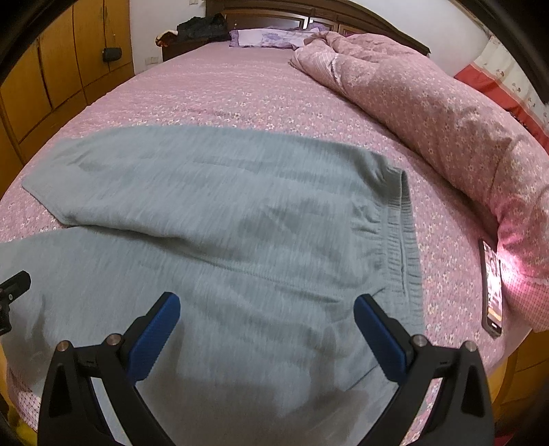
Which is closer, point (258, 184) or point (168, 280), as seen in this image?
point (168, 280)

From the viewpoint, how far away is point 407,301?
6.07 inches

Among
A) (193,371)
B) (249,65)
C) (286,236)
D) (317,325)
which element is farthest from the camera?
(249,65)

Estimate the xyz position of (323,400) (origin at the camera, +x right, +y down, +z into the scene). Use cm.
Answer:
(3.8, 11.6, 11.0)

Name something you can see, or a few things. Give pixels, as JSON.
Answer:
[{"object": "bunched pink quilt", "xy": [446, 120]}, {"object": "lit phone", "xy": [492, 288]}]

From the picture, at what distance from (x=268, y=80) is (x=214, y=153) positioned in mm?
396

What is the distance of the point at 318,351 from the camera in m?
0.13

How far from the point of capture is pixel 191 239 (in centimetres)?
15.1

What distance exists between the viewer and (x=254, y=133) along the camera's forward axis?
271 mm

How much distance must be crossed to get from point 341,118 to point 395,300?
345mm

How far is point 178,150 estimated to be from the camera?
0.24 metres

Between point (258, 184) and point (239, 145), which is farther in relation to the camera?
point (239, 145)

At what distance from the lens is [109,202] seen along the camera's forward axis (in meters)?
0.17

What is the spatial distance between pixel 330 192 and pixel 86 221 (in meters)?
0.26

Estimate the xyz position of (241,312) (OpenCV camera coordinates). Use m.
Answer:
(-0.018, 0.055, 0.139)

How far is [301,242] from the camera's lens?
0.18 m

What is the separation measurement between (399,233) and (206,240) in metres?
0.19

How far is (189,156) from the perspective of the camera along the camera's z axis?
234 millimetres
